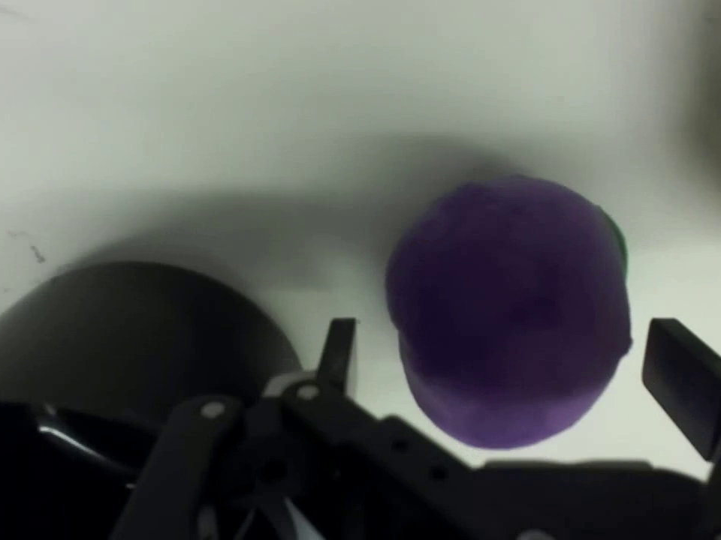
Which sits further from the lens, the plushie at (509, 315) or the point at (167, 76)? point at (167, 76)
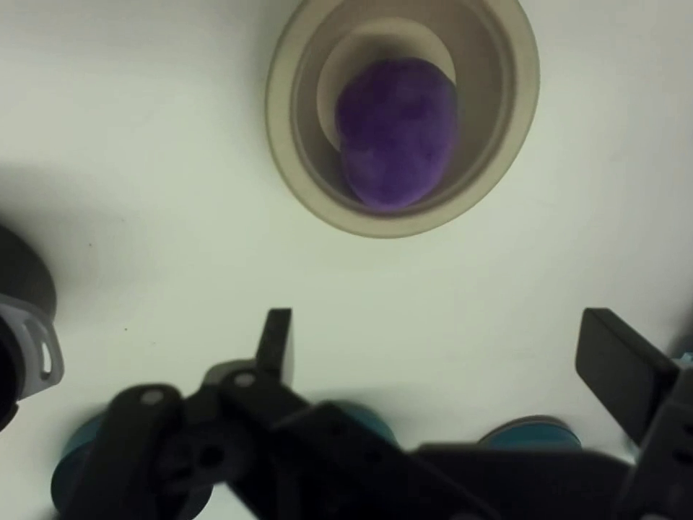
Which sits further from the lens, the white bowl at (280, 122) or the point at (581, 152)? point at (581, 152)
